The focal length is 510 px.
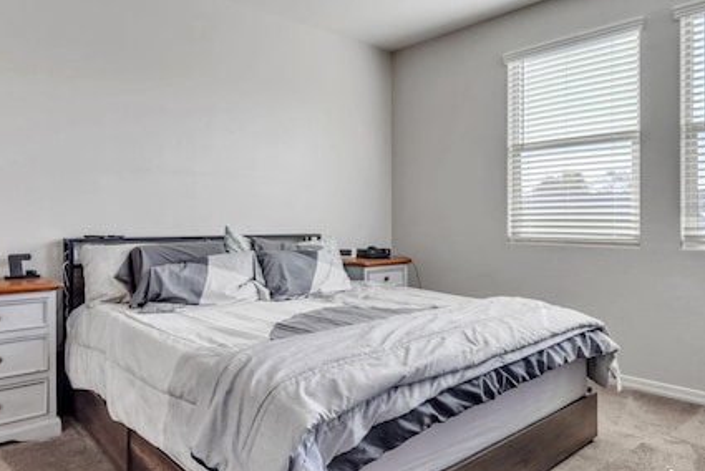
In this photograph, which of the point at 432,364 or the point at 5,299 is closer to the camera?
the point at 432,364

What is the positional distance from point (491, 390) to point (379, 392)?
581mm

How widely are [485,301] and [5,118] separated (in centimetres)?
275

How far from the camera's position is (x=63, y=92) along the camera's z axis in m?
2.82

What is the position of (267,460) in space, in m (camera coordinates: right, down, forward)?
(-0.22, 0.56, 1.28)

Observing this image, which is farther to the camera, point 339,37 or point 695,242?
point 339,37

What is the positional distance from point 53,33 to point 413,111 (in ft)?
10.1

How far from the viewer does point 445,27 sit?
4.36m

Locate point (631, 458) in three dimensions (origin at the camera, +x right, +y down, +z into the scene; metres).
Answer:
(1.26, 1.02, 2.55)

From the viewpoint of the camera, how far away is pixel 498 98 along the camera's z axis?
13.9ft

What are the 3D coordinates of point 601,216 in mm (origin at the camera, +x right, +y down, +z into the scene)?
(1701, -138, 3762)

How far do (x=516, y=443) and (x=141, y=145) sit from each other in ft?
8.80

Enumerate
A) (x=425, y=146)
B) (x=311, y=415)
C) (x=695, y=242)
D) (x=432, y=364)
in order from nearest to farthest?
(x=311, y=415), (x=432, y=364), (x=695, y=242), (x=425, y=146)

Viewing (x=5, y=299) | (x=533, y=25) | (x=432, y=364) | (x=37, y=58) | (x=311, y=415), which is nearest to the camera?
(x=311, y=415)

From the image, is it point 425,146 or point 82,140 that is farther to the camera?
point 425,146

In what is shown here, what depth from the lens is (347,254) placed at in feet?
14.6

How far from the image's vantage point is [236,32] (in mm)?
3691

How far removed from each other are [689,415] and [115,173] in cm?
366

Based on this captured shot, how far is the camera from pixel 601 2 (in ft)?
12.0

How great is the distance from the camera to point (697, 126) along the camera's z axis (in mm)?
3347

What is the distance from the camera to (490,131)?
4.29 m

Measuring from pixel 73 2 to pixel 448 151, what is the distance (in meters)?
3.11

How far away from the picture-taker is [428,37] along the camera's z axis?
4.59 metres
